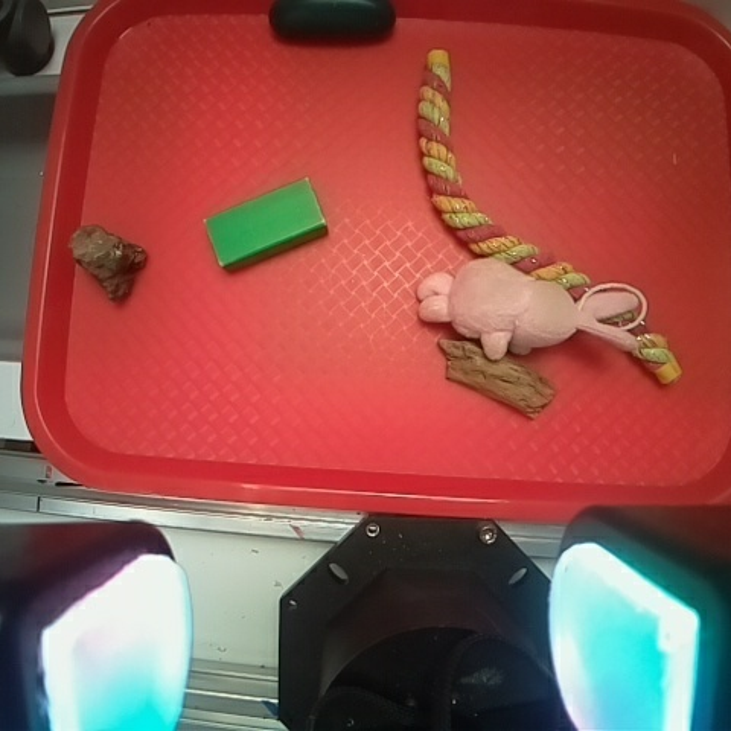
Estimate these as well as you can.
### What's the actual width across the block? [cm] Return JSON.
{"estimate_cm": 3.4}

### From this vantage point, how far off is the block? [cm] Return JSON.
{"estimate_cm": 28.6}

